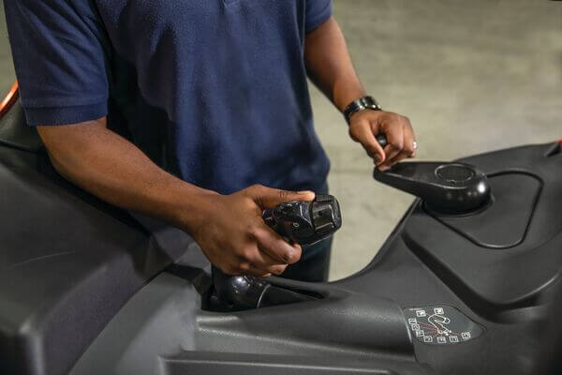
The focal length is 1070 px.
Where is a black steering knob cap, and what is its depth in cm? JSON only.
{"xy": [440, 185], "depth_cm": 175.5}
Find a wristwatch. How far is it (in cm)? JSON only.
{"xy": [361, 106], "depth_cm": 192.8}
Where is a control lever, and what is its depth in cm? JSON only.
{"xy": [293, 232], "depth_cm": 145.5}
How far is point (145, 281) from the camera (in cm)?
155.3
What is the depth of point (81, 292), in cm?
145.6
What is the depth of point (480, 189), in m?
1.752
